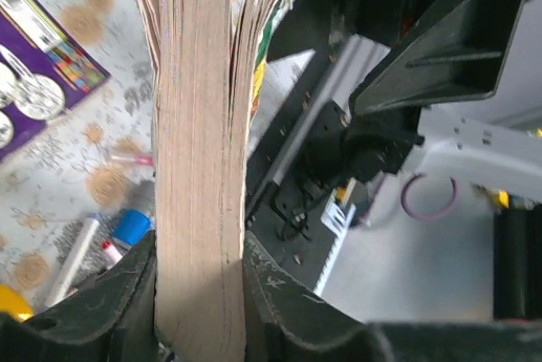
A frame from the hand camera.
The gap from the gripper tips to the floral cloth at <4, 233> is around 11.4 inches.
